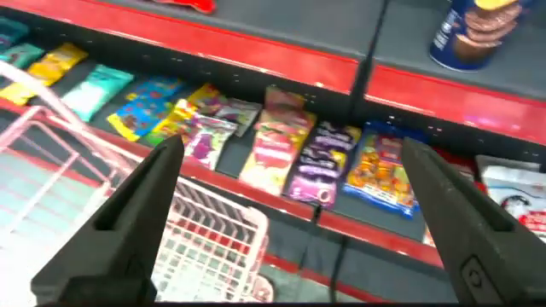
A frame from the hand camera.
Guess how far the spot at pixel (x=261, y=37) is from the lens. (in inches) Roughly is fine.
14 inches
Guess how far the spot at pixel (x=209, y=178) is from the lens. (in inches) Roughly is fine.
28 inches
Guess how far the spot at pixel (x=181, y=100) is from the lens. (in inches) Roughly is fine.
32 inches
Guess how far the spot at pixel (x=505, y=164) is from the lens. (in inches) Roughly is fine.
26 inches
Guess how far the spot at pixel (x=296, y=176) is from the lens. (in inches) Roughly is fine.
27 inches
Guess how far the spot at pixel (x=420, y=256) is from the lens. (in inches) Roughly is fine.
24 inches
